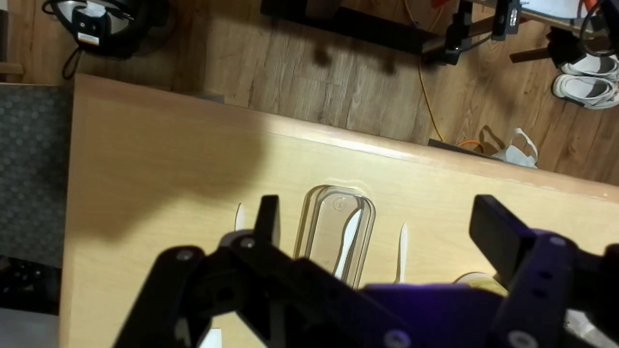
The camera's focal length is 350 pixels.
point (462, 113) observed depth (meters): 1.29
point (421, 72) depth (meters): 1.25
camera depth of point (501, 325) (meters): 0.07
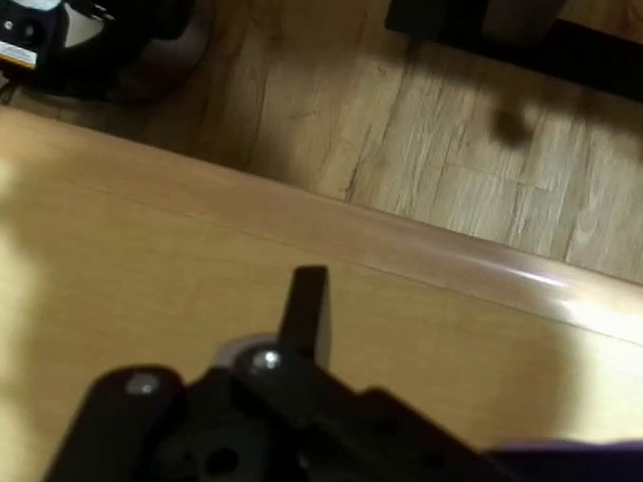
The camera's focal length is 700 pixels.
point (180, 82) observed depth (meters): 1.11
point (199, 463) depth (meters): 0.12
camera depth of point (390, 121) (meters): 1.07
